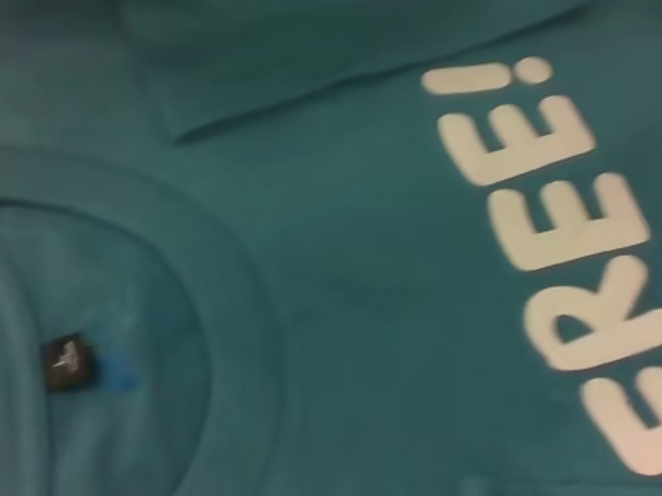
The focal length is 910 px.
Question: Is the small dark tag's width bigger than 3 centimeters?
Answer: No.

